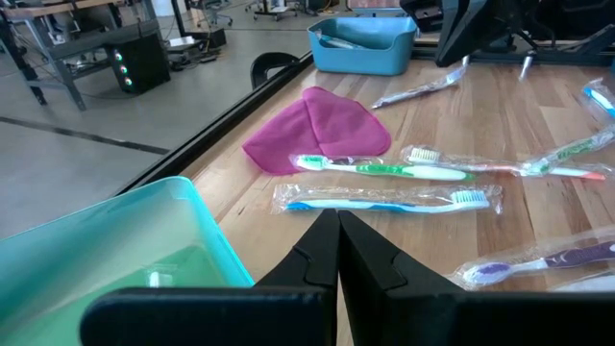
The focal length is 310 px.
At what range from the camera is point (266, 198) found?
0.320 metres

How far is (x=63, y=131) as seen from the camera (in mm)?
2750

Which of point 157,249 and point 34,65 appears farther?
point 34,65

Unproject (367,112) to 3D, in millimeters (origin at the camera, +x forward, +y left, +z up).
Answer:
(464, -87, 93)

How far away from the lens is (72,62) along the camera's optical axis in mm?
3431

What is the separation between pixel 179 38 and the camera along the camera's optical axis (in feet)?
14.356

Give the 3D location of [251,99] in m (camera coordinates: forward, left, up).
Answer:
(0.509, 0.095, 0.124)

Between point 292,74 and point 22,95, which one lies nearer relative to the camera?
point 292,74

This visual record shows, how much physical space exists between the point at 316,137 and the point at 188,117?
2.630 m

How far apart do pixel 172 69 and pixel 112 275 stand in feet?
13.991

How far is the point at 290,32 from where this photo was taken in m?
5.139

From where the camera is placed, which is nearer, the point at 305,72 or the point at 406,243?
the point at 406,243

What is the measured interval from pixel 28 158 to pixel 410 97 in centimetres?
301.7

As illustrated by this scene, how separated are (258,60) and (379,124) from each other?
30.5 cm

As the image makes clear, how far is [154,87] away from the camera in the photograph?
11.404ft

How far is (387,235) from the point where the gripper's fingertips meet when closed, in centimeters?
17.0

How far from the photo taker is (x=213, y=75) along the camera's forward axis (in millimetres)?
3676

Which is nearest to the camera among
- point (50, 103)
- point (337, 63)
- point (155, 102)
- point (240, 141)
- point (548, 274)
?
point (548, 274)

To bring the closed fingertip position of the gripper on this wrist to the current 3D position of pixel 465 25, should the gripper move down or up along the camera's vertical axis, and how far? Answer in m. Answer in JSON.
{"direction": "up", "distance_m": 0.156}

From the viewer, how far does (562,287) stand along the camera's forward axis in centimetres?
21.2

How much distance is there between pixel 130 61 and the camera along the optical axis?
3183mm

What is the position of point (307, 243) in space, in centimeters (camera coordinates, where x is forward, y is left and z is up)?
(7.9, 0.1, -1.7)

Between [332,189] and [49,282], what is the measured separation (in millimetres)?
245

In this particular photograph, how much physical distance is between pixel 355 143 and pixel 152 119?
2865mm

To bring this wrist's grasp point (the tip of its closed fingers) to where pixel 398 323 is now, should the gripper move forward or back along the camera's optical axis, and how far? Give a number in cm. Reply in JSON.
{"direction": "back", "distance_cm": 5.7}

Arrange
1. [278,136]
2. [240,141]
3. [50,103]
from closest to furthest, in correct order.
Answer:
[278,136]
[240,141]
[50,103]

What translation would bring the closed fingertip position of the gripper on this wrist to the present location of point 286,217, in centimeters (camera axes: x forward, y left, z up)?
(18.5, 3.2, -2.1)
